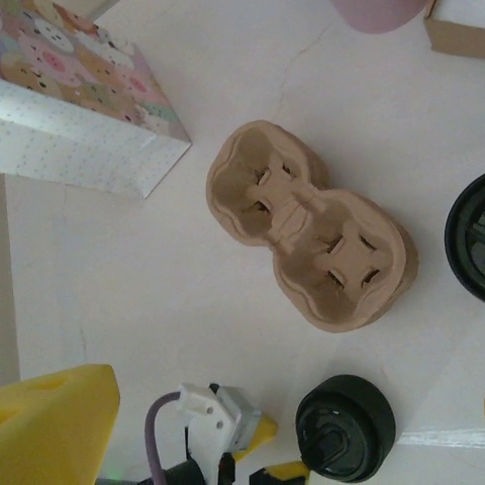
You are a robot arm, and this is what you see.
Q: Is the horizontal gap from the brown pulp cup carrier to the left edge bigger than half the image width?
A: yes
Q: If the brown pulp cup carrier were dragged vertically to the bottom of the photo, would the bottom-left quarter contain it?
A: no
